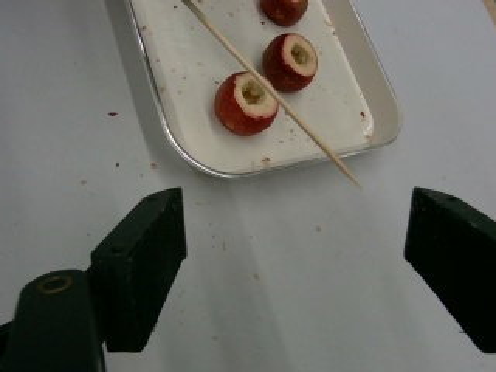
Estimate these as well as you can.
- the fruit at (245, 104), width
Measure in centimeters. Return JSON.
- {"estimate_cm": 2.8}
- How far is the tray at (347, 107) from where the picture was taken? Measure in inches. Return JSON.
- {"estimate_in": 8.6}
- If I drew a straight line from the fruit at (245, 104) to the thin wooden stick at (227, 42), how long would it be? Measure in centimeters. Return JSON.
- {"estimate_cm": 4.5}
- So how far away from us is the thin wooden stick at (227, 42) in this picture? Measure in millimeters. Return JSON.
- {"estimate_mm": 179}
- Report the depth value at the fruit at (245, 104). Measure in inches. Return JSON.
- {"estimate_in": 6.2}
